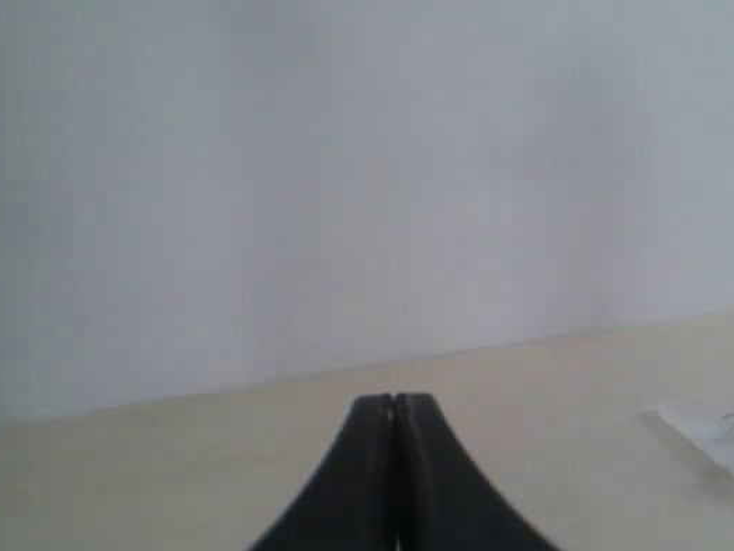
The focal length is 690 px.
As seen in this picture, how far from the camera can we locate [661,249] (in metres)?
0.797

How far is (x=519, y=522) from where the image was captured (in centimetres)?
7.9

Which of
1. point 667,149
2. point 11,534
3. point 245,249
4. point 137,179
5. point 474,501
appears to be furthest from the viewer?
point 667,149

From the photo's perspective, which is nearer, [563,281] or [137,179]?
[137,179]

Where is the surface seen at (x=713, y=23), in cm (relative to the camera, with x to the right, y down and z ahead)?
(35.9, -26.1, 70.8)

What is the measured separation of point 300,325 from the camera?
2.407ft

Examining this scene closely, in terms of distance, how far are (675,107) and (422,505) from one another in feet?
2.482

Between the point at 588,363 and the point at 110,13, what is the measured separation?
58.3 centimetres

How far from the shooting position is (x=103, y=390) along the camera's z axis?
0.713 metres

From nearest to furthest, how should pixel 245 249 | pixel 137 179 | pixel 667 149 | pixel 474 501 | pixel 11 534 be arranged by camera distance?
pixel 474 501, pixel 11 534, pixel 137 179, pixel 245 249, pixel 667 149

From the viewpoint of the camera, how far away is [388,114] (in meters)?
0.670

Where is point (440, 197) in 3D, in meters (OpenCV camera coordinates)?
(0.077, -0.081, 0.715)

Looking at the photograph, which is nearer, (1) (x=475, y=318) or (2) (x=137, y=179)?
(2) (x=137, y=179)

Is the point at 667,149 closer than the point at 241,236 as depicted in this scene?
No

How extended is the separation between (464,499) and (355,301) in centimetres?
65.5

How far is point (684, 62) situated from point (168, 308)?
0.588 m

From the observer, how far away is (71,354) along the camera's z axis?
69.2 cm

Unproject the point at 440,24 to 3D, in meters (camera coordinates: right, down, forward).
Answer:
(0.070, -0.237, 0.649)

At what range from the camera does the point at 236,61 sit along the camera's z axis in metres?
0.622

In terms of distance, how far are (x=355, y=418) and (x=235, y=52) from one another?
570 millimetres

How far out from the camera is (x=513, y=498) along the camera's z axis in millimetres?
562

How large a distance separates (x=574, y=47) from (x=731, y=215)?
293mm

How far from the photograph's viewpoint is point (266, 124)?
648 mm
